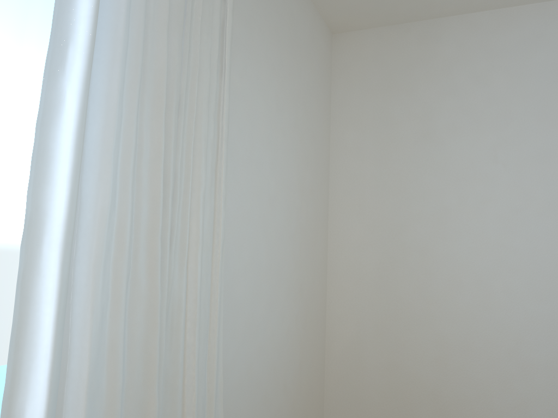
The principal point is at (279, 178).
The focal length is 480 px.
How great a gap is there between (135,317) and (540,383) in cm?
214

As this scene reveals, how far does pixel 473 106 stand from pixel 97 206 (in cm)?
229

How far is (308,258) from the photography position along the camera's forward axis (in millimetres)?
2571

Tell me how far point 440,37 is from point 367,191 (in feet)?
3.33

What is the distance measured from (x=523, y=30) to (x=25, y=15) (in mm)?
2547

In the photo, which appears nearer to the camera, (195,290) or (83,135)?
(83,135)

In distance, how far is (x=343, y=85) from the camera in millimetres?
3054

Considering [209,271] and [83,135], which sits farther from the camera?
[209,271]

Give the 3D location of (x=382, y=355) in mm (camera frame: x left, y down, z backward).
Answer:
(-574, 981, -2668)

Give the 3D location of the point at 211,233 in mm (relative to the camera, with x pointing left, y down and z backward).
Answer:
(217, 175, -1539)

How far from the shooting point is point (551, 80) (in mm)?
2589

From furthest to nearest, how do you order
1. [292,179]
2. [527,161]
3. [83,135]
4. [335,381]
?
[335,381] > [527,161] > [292,179] > [83,135]

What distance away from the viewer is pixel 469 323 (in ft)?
8.30

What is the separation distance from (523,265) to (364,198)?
904 mm

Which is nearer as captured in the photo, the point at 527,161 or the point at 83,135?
the point at 83,135

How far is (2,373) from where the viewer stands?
40.7 inches

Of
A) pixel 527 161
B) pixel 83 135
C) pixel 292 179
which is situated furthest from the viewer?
pixel 527 161

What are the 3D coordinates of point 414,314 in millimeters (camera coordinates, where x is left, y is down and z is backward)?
(-745, 748, -2643)

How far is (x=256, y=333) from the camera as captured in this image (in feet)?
6.46

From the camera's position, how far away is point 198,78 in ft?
4.92

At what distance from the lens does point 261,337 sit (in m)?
2.01

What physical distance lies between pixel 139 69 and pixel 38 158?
0.33 meters

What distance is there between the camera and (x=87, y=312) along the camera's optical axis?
101cm
